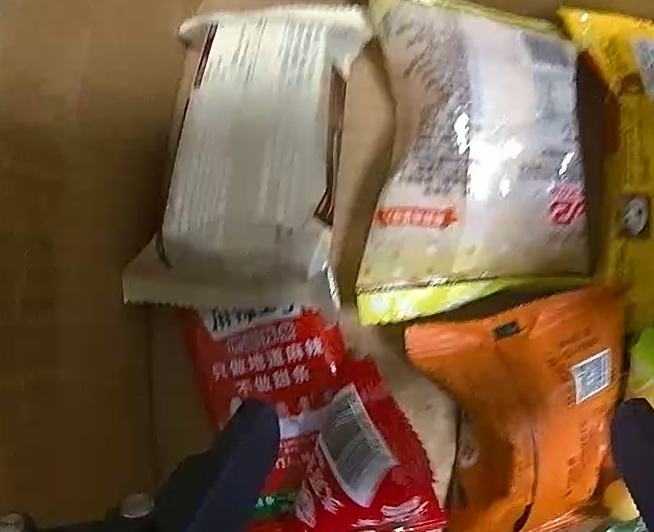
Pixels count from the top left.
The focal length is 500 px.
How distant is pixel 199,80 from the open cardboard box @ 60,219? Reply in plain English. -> About 0.062 metres.
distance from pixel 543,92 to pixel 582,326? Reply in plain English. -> Roughly 0.076 metres in a straight line.
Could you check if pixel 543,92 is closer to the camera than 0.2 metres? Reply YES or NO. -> YES
